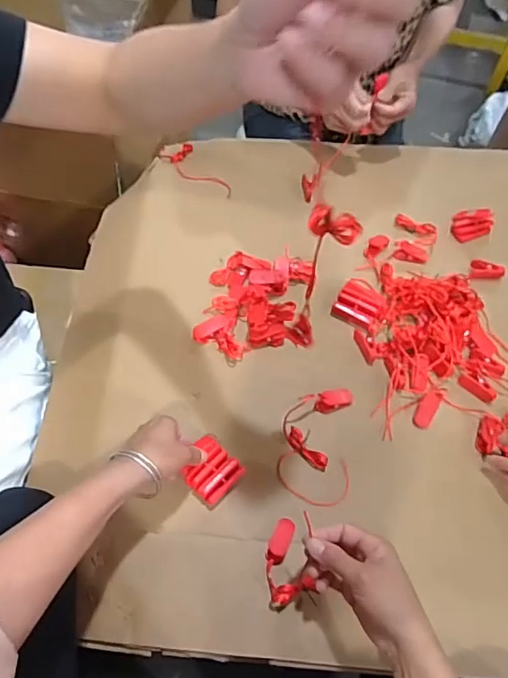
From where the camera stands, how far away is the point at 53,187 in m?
0.958

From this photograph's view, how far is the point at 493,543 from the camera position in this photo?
61.8 cm

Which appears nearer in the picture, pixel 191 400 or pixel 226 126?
pixel 191 400

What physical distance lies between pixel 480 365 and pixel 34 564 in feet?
1.923

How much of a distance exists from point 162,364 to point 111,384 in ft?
0.241

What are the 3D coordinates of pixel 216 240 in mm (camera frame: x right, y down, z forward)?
(-60, -146, 796)

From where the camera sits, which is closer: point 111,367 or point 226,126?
point 111,367

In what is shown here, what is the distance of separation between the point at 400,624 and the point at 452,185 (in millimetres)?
751

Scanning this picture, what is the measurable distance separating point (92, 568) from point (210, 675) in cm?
44.7

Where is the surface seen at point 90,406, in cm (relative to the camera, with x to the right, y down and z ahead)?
(-21.5, 8.9, 65.2)

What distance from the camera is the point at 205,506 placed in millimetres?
567

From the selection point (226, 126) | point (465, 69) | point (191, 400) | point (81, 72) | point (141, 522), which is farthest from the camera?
point (465, 69)

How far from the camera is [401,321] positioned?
715 millimetres

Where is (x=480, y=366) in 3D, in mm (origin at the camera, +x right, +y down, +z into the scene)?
(295, 39, 696)

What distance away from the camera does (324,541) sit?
0.458 metres

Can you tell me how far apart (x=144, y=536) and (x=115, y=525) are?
0.035 meters

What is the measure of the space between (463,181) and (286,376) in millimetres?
505

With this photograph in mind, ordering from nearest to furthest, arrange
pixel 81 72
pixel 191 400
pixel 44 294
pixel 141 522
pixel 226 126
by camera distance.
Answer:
pixel 81 72 < pixel 141 522 < pixel 191 400 < pixel 44 294 < pixel 226 126

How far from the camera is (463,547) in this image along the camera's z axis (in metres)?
0.628

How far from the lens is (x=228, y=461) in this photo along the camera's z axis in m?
0.579

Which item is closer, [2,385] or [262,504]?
[262,504]

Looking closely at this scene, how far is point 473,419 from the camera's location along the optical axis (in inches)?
26.09

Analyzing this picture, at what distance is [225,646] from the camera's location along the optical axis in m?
0.496
